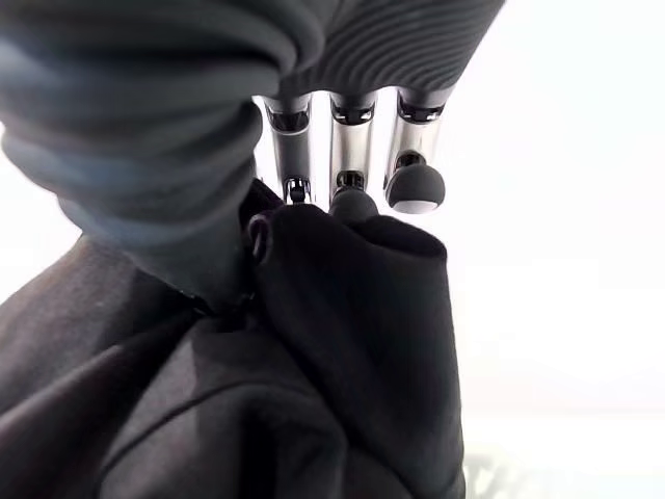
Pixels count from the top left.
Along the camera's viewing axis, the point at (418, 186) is 13 centimeters out.
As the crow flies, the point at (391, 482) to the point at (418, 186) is 10 centimeters.
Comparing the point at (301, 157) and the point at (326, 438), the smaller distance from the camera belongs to the point at (326, 438).
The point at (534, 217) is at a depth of 42 centimeters.
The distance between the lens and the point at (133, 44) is 4 centimeters.
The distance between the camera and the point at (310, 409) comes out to 6 centimeters.
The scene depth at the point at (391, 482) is 7 centimeters.
